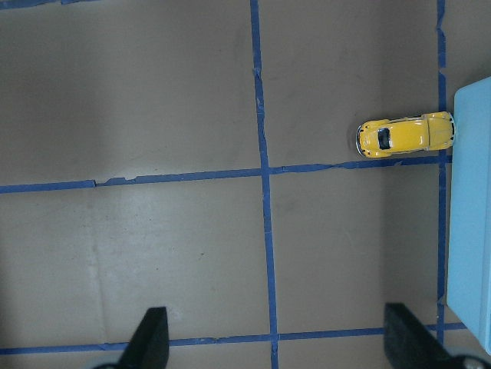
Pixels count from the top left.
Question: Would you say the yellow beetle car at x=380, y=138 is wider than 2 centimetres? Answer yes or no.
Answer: yes

